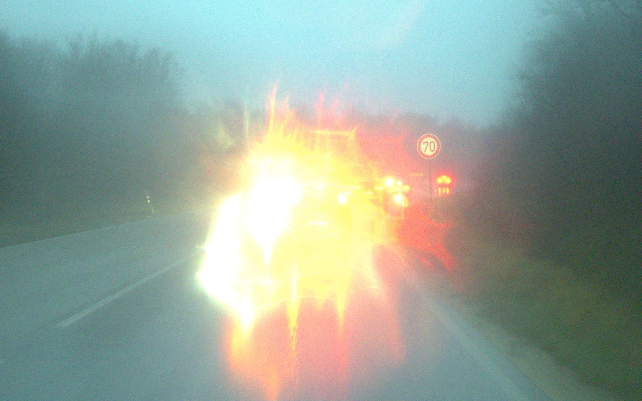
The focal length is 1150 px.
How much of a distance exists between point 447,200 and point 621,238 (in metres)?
9.65

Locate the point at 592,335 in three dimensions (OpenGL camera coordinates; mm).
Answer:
(2710, -1368, -11343)

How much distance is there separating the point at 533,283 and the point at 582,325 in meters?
4.90

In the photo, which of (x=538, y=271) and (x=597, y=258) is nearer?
(x=538, y=271)

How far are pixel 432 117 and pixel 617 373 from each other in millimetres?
25313

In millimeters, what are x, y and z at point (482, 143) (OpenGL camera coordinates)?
(4830, 1554, -33852)

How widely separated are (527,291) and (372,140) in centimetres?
1930

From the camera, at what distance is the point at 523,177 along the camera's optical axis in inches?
1331

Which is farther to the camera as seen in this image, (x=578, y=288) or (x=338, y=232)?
(x=338, y=232)

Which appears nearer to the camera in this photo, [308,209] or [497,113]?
[308,209]

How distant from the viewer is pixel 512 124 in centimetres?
3375

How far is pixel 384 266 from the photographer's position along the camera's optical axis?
34254 mm

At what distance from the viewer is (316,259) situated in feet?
85.9

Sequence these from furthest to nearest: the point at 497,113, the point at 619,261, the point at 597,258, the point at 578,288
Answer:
the point at 497,113 → the point at 597,258 → the point at 619,261 → the point at 578,288

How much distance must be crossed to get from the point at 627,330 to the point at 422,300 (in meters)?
22.6

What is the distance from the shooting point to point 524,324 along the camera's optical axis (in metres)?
12.3

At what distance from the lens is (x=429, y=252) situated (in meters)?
34.1

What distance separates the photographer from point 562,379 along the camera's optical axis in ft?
30.3

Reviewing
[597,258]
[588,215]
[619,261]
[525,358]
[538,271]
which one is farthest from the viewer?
[588,215]

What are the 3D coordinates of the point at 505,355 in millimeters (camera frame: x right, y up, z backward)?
(1703, -1441, -10467)

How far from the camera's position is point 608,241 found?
2525 cm

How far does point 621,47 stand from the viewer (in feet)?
113

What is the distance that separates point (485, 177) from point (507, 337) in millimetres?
22718
